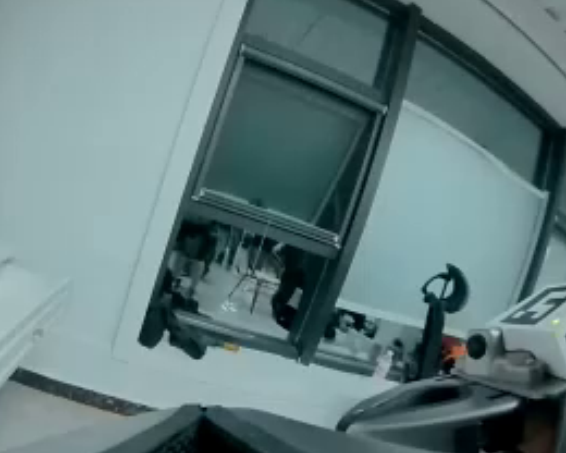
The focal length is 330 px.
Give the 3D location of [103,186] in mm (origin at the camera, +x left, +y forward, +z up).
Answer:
(706, 1175, 171)

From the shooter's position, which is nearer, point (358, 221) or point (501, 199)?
point (358, 221)

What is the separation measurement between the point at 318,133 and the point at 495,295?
180.1cm

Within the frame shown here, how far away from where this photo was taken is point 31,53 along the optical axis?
3.322 ft

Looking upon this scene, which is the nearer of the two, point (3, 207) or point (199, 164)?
point (3, 207)

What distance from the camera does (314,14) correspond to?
1.811 m

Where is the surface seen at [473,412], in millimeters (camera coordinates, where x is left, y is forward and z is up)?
(-108, 161, -97)

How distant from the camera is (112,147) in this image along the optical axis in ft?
3.846

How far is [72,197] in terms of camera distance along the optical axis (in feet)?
3.728

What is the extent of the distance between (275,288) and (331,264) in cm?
35.2

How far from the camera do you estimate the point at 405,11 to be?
6.139ft

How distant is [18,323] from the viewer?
527 millimetres

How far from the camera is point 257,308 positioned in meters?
1.894

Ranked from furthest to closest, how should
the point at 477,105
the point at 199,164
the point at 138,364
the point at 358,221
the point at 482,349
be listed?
1. the point at 477,105
2. the point at 358,221
3. the point at 199,164
4. the point at 138,364
5. the point at 482,349

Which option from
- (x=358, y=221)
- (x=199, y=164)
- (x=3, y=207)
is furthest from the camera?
(x=358, y=221)

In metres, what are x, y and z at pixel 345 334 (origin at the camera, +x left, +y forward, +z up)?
(-0.391, 1.986, -0.647)

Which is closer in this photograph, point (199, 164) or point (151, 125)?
point (151, 125)

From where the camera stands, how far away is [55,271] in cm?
113.7

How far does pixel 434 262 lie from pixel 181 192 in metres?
1.634

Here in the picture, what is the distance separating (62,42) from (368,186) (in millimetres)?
1625

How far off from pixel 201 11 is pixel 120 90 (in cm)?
48.3

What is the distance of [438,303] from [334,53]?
1.454 metres

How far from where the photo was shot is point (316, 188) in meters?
1.887
